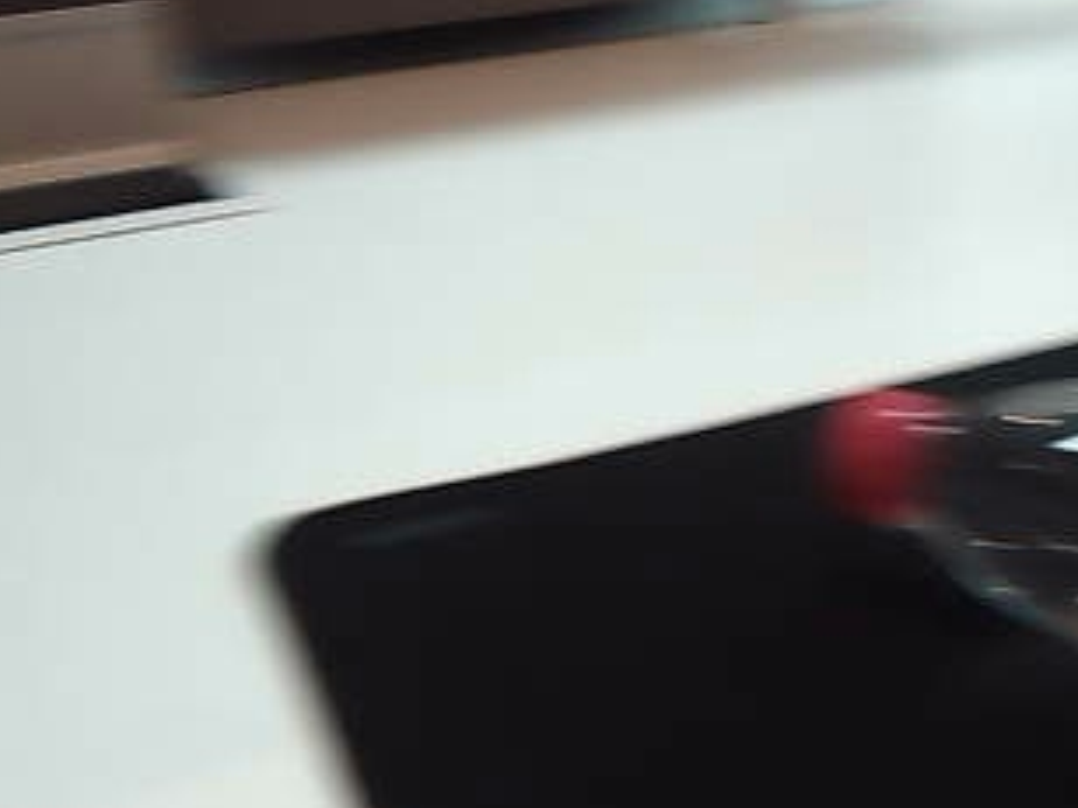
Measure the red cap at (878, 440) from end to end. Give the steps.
Real size ≈ 3.0 cm
Opposite edges: (854, 515), (895, 389)
Apparent size = √((895 − 854)² + (515 − 389)²) = 133 px
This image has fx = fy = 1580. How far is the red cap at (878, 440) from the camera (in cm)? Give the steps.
Depth = focal length × real size ÷ apparent size = 1580 × 3.0 ÷ 133 = 35.6 cm
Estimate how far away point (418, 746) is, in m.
0.33
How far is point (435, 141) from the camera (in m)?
0.67
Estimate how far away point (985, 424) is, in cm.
34.6
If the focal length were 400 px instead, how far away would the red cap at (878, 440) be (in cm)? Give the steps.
Depth = focal length × real size ÷ apparent size = 400 × 3.0 ÷ 133 = 9.0 cm
